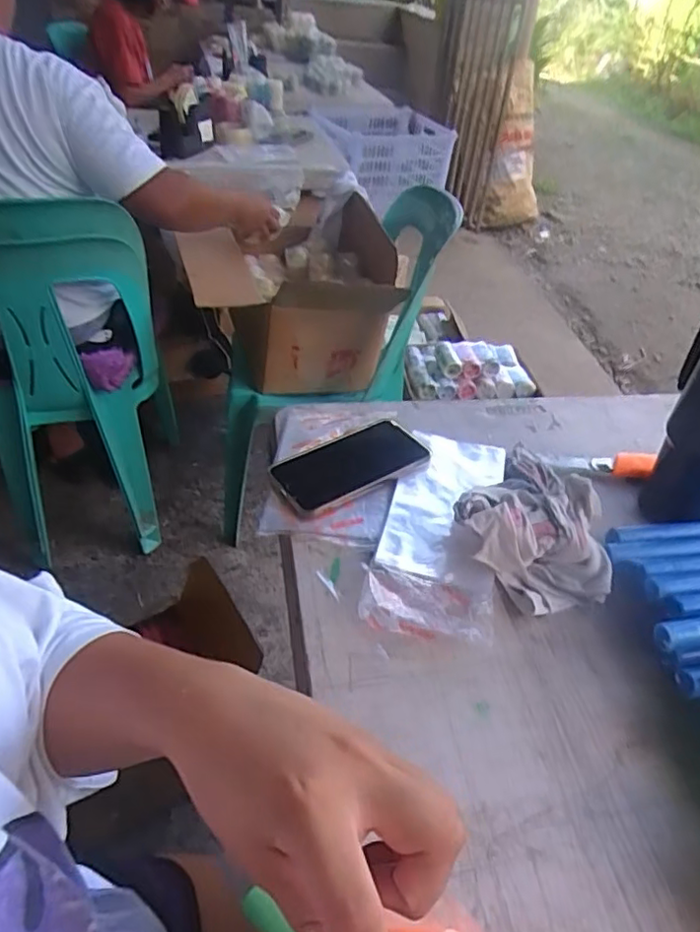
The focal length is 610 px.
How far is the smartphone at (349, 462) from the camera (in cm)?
61.5
